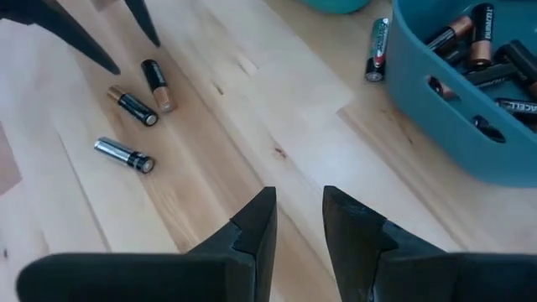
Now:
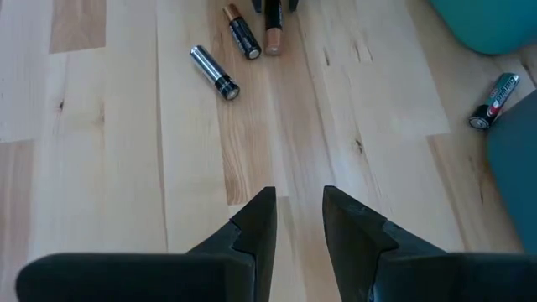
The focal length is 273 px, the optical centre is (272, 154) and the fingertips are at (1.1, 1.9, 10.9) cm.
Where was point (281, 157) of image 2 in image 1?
[216, 199]
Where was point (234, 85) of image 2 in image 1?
[145, 158]
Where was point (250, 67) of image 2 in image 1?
[154, 132]
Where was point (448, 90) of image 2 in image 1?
[337, 60]
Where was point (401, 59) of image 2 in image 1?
[283, 54]
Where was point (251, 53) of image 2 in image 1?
[147, 120]
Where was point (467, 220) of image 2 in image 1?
[407, 170]
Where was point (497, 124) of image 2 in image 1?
[388, 71]
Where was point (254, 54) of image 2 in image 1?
[152, 119]
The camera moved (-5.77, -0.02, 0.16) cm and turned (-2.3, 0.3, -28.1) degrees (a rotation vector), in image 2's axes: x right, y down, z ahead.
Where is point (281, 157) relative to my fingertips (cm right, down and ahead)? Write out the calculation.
Same point in image 1: (216, 199)
Lens distortion: small
Without the rotation = (216, 199) rotated by (2.3, -0.3, 28.1) degrees = (203, 156)
Disparity in x = 203 − 281 = -78 px
Pixels from centre = 203 − 272 = -69 px
Depth = (focal length × move right − pixels from centre × move ahead) / disparity = (273 × (-5.77) − (-69) × 0.16) / (-78) = (-1575.21 − (-11.04)) / (-78) = -1564.17 / (-78) = 20.1 cm
Right of the camera = (x − centre x) × depth / focal length = (281 − 272) × 20.1 / 273 = 0.7 cm
Down from the camera = (y − centre y) × depth / focal length = (157 − 154) × 20.1 / 273 = 0.2 cm
Offset = (right, down, depth) − fingertips = (0.7, 0.2, 20.1) − (1.1, 1.9, 10.9) = (-0.4, -1.7, 9.2) cm
If I closed now, would that point be between the fingertips? no
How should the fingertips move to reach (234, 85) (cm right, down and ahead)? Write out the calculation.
Same point in image 1: (145, 158)
Lens distortion: small
Without the rotation = (145, 158) rotated by (2.3, -0.3, 28.1) degrees = (159, 86)
Disparity in x = 159 − 234 = -75 px
Pixels from centre = 159 − 272 = -113 px
Depth = (focal length × move right − pixels from centre × move ahead) / disparity = (273 × (-5.77) − (-113) × 0.16) / (-75) = (-1575.21 − (-18.08)) / (-75) = -1557.13 / (-75) = 20.8 cm
Right of the camera = (x − centre x) × depth / focal length = (234 − 272) × 20.8 / 273 = -2.9 cm
Down from the camera = (y − centre y) × depth / focal length = (85 − 154) × 20.8 / 273 = -5.3 cm
Offset = (right, down, depth) − fingertips = (-2.9, -5.3, 20.8) − (1.1, 1.9, 10.9) = (-4.0, -7.2, 9.9) cm
If I closed now, would that point be between the fingertips? no
